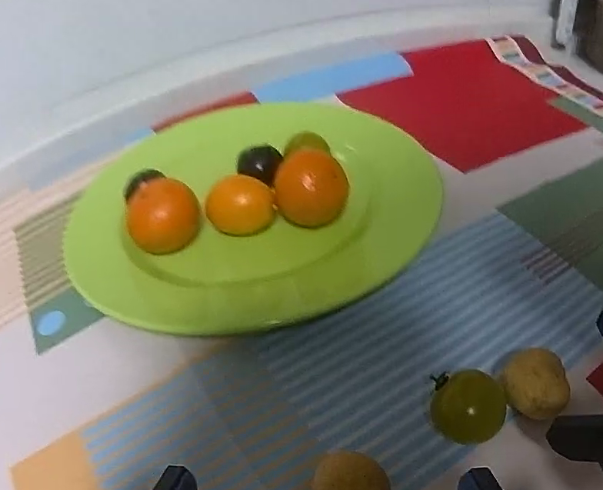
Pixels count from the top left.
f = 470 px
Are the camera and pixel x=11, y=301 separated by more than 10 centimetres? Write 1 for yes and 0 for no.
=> 1
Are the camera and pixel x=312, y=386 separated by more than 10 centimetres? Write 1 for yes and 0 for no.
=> 1
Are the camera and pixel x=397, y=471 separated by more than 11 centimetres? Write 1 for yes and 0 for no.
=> 1
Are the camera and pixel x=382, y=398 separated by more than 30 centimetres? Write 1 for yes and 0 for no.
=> 0
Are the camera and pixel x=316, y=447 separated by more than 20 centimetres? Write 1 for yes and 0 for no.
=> 0
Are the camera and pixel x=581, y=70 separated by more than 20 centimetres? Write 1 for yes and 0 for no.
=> 1
